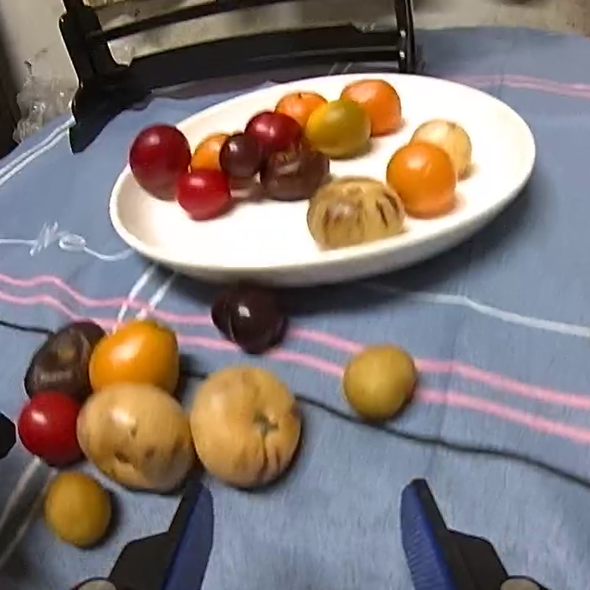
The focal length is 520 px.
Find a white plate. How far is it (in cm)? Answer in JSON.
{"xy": [257, 243], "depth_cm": 27.5}
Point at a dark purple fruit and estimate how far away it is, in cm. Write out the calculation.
Pixel: (248, 315)
Endpoints: (225, 290), (277, 343)
Size in pixels = sqrt((277 - 225)^2 + (343 - 290)^2) = 74 px
Actual size: about 3.3 cm
Distance from the camera = focal length * actual size / size in pixels = 520 * 3.3 / 74 = 23.2 cm
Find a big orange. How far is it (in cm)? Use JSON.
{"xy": [141, 352], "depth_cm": 19.6}
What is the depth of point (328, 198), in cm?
22.8
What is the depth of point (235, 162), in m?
0.274
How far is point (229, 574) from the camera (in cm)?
16.3
